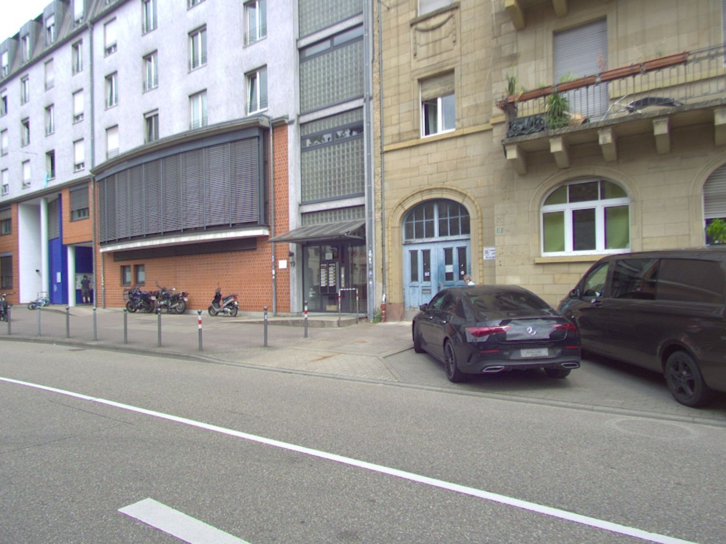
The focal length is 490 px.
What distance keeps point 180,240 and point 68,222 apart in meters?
11.7

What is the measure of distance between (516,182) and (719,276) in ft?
25.6

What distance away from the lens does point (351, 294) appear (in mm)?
16936

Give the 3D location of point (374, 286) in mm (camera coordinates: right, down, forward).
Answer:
(330, 471, 16032)

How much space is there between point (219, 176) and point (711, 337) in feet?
55.4

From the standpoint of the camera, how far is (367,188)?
16.2 meters

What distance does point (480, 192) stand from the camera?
14.2 meters

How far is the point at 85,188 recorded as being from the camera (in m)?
27.0

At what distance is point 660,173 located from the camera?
37.8 ft

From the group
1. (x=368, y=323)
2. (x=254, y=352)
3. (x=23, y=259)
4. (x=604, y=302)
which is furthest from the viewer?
(x=23, y=259)

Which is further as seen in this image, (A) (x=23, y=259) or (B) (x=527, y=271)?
(A) (x=23, y=259)

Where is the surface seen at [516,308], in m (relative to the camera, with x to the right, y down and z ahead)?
(2.10, 0.49, 7.01)

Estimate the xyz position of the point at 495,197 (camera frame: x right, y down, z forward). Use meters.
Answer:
(3.51, -1.94, 13.52)

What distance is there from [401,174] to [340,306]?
16.0 feet

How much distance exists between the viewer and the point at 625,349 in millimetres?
7669

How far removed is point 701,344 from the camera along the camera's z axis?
5.90m

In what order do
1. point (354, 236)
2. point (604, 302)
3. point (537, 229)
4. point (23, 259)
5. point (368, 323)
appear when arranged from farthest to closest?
point (23, 259), point (354, 236), point (368, 323), point (537, 229), point (604, 302)

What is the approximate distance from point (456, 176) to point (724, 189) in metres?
6.10

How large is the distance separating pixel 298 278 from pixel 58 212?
2040 centimetres

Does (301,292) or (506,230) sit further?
(301,292)

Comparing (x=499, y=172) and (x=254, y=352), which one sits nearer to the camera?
(x=254, y=352)

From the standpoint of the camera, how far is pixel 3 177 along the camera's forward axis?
3349 centimetres

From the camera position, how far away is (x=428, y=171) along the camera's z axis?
15.0 metres
